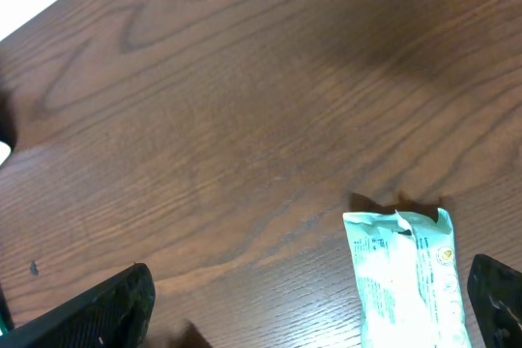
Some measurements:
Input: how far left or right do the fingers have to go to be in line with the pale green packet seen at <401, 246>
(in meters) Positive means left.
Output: -0.068
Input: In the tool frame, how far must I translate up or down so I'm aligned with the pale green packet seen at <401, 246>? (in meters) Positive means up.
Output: -0.067
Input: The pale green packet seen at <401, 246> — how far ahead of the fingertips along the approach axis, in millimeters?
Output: 108
